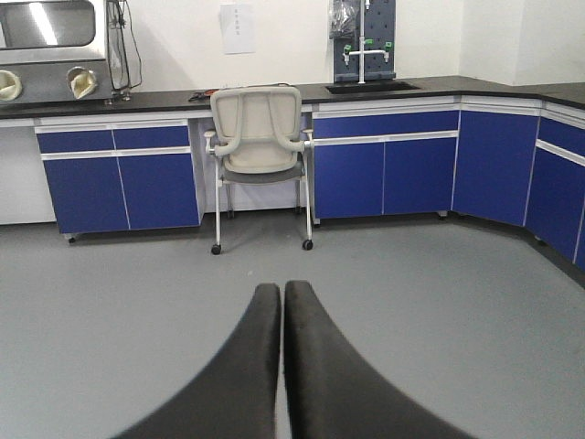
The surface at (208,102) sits 2.311 m from the camera.
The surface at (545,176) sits 2.125 m from the camera.
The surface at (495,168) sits 2.332 m from the camera.
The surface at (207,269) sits 2.196 m from the camera.
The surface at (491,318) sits 1.730 m from the camera.
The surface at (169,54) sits 2.847 m from the camera.
